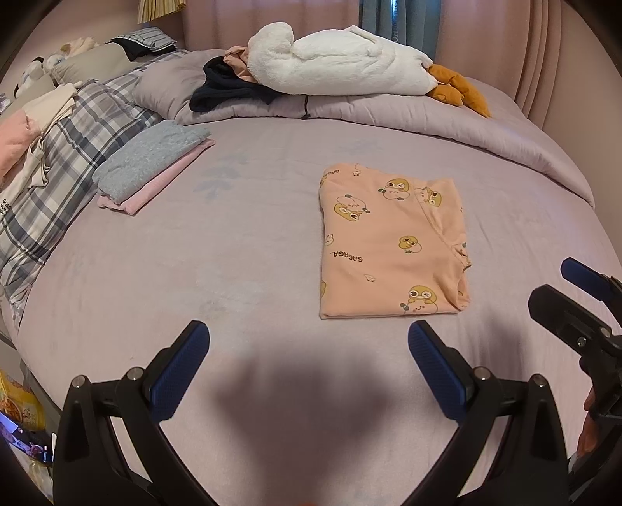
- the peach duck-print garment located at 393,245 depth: 0.241 meters
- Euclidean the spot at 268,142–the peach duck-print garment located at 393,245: 0.343 meters
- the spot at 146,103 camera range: 0.488 meters
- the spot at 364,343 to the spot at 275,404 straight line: 0.098 meters
